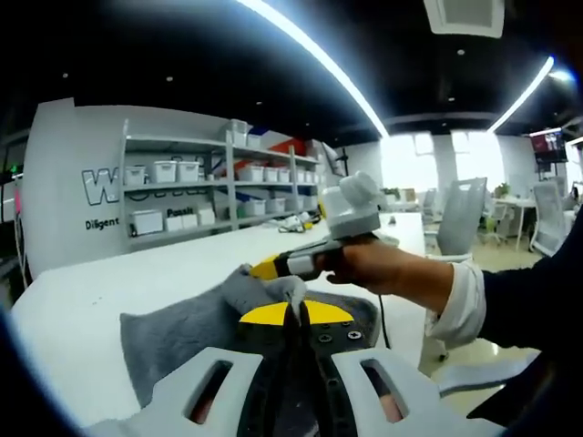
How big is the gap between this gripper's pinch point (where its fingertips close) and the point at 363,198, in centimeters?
14.1

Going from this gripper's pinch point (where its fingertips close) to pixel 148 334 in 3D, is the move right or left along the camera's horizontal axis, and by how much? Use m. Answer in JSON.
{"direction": "left", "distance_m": 0.235}

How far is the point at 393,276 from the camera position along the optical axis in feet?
0.620

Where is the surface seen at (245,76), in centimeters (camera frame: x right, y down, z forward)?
(-70.2, -201.1, 214.6)

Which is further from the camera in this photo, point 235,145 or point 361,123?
point 361,123

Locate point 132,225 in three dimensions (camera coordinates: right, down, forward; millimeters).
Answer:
(-1943, 91, 1711)

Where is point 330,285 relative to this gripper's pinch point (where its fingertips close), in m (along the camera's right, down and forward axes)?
(0.079, 0.097, 0.275)

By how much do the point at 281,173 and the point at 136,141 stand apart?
8.471 ft

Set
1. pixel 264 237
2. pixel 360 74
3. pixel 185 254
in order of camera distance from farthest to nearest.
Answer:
pixel 360 74 → pixel 264 237 → pixel 185 254

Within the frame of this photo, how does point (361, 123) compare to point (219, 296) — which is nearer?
point (219, 296)

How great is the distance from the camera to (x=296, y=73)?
2293mm

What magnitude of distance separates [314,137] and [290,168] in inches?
63.81

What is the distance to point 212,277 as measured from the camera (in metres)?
0.484

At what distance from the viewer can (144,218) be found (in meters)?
1.776

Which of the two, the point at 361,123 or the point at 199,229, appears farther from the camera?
the point at 361,123

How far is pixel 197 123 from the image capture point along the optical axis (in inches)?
104.01

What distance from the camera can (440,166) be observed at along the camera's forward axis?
160.79 inches

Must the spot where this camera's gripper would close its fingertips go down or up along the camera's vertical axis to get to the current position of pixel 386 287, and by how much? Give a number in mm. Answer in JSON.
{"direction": "down", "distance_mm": 31}

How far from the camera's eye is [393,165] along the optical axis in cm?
485.4

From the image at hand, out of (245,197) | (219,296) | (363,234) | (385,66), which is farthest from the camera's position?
(245,197)

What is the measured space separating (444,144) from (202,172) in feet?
19.406

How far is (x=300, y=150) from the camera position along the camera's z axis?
191.47 inches

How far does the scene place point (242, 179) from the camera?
3110mm

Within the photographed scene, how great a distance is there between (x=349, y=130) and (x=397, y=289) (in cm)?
545.0

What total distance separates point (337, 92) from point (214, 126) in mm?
2285

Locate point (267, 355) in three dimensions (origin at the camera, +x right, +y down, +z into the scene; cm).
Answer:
(-1.1, 5.4, 6.1)

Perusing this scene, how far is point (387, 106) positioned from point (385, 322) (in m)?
4.769
